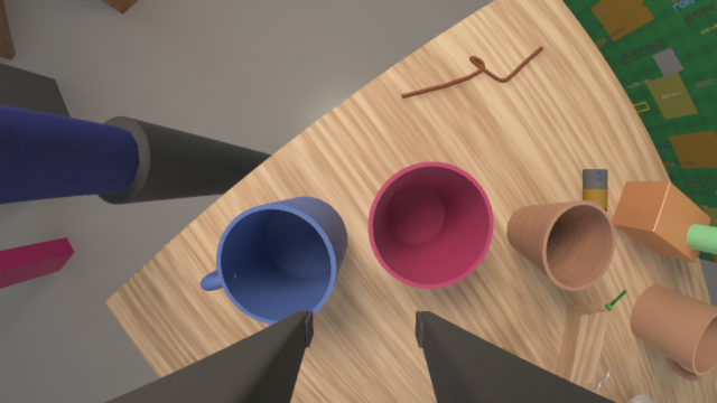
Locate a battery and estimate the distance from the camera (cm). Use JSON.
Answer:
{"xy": [595, 186], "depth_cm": 29.1}

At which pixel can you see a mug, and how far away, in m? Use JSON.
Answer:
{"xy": [280, 258], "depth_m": 0.324}

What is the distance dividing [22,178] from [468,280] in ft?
1.20

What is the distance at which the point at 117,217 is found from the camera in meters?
1.29

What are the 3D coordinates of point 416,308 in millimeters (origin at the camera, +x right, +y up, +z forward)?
(54, -99, 326)

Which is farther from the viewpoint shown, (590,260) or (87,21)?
(87,21)

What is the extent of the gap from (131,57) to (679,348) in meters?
1.79

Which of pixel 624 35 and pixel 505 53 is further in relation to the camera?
pixel 624 35

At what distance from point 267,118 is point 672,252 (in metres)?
1.22

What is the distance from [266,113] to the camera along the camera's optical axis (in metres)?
1.25

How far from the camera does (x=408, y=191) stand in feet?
1.04

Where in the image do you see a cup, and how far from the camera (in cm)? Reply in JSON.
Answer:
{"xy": [430, 225], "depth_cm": 31.8}

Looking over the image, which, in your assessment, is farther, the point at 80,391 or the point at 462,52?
the point at 80,391

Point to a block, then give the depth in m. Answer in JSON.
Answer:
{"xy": [582, 343], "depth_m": 0.294}

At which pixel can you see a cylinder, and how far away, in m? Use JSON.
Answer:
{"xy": [702, 239], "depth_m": 0.223}

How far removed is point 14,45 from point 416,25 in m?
2.18

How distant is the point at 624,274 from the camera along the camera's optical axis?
31.8 centimetres

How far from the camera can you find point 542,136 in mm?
314

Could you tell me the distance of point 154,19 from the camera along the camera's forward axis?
124.2cm

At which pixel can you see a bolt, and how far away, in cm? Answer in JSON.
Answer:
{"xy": [610, 306], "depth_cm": 31.2}

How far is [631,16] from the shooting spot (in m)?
0.50

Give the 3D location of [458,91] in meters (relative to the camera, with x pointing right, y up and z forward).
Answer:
(0.092, 0.101, 0.315)

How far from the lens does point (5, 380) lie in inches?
54.88
